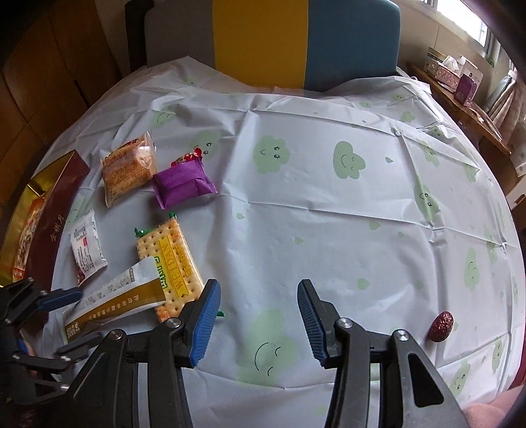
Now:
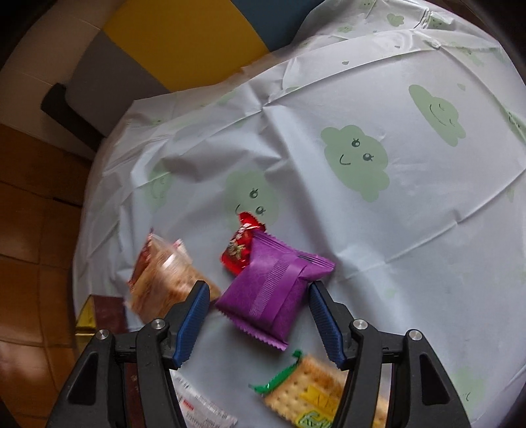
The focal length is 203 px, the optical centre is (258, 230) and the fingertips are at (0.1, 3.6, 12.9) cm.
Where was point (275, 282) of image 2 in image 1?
[184, 174]
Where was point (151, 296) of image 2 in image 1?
[121, 159]
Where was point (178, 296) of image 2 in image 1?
[136, 165]
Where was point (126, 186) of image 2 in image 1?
[142, 106]
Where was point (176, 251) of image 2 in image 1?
[152, 146]
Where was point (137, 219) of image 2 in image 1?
[138, 126]
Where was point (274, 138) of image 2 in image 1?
[238, 126]
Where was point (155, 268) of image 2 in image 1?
[135, 146]
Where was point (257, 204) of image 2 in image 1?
[206, 149]
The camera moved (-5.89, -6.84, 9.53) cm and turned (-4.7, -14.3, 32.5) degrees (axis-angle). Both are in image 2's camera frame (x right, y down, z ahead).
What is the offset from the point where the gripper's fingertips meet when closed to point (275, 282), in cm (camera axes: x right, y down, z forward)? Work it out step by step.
In image 1: (184, 174)
Lens distortion: small
Corrected for the turn = (184, 174) rotated by (4.7, 14.3, -32.5) degrees = (213, 194)
Parallax in y = 194 − 282 = -88 px
Pixels from centre = 194 − 230 = -36 px
Depth = (focal length × move down − pixels from centre × move ahead) ÷ parallax = (203 × (-6.84) − (-36) × 9.53) ÷ (-88) = (-1388.52 − (-343.08)) ÷ (-88) = -1045.44 ÷ (-88) = 11.9 cm
Right of the camera = (x − centre x) × depth ÷ focal length = (275 − 258) × 11.9 ÷ 203 = 1.0 cm
Down from the camera = (y − centre y) × depth ÷ focal length = (282 − 230) × 11.9 ÷ 203 = 3.0 cm
Offset = (right, down, depth) − fingertips = (1.0, 3.0, 11.9) − (0.1, 3.6, 12.9) = (0.9, -0.6, -1.0) cm
Between the fingers? yes
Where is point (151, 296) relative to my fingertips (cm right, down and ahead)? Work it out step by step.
In image 1: (121, 159)
Lens distortion: large, but it mostly cancels out here
Corrected for the turn = (121, 159) rotated by (4.7, 14.3, -32.5) degrees = (164, 214)
Parallax in y = 214 − 296 = -82 px
Pixels from centre = 214 − 230 = -16 px
Depth = (focal length × move down − pixels from centre × move ahead) ÷ parallax = (203 × (-6.84) − (-16) × 9.53) ÷ (-82) = (-1388.52 − (-152.48)) ÷ (-82) = -1236.04 ÷ (-82) = 15.1 cm
Right of the camera ≈ -9.2 cm
Down from the camera ≈ 5.7 cm
Offset = (right, down, depth) − fingertips = (-9.2, 5.7, 15.1) − (0.1, 3.6, 12.9) = (-9.3, 2.1, 2.2) cm
Between the fingers? no
